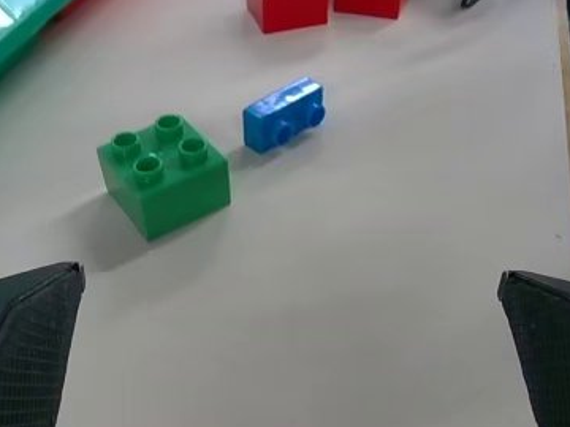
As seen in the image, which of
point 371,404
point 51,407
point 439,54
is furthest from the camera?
point 439,54

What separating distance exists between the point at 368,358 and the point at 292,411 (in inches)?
0.99

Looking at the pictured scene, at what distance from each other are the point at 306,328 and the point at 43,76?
17.7cm

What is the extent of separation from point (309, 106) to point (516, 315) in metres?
0.144

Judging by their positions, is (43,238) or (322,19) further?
(322,19)

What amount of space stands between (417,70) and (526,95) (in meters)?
0.045

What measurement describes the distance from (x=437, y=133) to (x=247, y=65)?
0.091 metres

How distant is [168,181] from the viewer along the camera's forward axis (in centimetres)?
19.2

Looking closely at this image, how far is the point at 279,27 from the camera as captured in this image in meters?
0.296

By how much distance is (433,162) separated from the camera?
0.222m

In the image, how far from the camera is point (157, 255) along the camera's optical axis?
0.638 ft

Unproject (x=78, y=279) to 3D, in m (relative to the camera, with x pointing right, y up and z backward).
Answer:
(-0.034, -0.011, -0.101)

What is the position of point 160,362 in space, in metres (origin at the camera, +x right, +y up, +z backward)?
(-0.033, -0.040, -0.163)

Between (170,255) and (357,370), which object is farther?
(170,255)

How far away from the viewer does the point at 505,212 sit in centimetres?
20.1

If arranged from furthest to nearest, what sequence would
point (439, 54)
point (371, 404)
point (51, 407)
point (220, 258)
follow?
point (439, 54) > point (220, 258) > point (371, 404) > point (51, 407)

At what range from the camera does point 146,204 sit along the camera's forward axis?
190 mm

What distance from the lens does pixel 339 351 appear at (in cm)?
16.3

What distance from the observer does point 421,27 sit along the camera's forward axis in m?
0.294

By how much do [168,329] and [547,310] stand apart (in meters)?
0.108

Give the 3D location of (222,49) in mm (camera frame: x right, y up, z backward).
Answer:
(-29, 74, -287)

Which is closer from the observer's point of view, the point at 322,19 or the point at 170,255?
the point at 170,255

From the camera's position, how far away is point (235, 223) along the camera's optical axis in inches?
8.02
